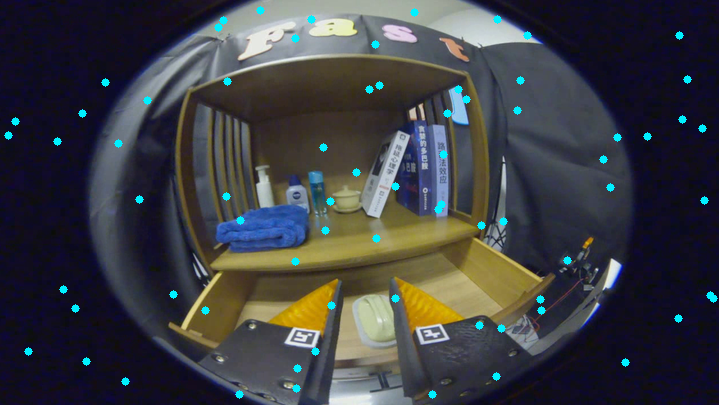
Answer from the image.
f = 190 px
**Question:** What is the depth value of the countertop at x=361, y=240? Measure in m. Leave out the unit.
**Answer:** 0.331

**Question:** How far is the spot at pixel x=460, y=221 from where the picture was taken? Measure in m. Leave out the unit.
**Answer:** 0.364

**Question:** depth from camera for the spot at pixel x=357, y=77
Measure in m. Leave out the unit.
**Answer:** 0.306

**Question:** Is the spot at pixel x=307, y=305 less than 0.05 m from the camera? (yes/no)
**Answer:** No.

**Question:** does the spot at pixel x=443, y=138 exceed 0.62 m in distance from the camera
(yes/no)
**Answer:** No.

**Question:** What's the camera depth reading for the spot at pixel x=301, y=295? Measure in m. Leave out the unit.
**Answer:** 0.316

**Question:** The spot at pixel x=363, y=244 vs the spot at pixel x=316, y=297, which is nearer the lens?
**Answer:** spot at pixel x=316, y=297

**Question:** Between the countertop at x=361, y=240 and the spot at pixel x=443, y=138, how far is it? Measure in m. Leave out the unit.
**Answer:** 0.316

